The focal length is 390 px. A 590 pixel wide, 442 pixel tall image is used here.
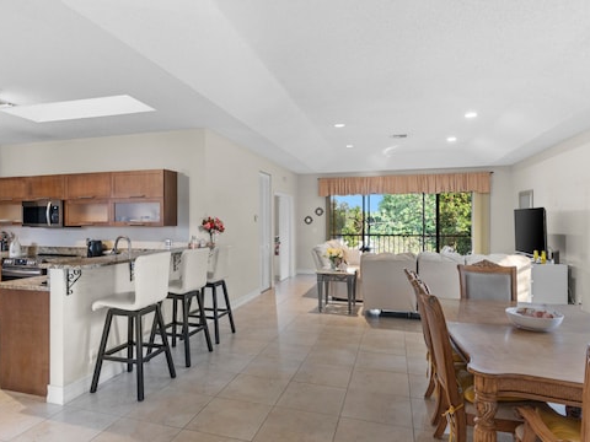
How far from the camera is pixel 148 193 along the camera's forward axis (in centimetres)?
491

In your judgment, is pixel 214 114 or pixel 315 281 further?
pixel 315 281

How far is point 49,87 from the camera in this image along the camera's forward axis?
3.51 meters

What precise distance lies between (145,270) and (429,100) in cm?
362

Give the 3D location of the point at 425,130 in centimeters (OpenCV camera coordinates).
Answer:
(197, -137, 614)

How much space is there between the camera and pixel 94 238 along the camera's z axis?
5.60m

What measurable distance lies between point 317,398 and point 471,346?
1.42 m

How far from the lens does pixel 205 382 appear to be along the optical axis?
327 cm

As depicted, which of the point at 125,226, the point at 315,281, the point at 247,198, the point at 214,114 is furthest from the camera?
the point at 315,281

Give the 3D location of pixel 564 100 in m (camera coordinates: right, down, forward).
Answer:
(2.91, -1.31, 4.48)

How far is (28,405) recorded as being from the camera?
2.78 m

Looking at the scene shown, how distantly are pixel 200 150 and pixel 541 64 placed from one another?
3.71 m

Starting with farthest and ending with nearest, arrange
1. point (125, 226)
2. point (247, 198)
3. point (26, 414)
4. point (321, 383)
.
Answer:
point (247, 198) > point (125, 226) > point (321, 383) > point (26, 414)

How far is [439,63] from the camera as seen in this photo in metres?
3.56

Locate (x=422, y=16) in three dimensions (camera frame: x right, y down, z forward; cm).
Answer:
(86, -140, 276)

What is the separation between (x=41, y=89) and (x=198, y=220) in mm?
2264

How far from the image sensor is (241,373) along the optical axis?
346cm

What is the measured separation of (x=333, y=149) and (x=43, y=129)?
15.6 feet

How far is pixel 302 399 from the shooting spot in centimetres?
300

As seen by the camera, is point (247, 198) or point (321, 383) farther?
point (247, 198)

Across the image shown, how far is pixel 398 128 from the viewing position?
19.6 ft

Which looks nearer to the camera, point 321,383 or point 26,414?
point 26,414

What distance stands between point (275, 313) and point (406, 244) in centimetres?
523
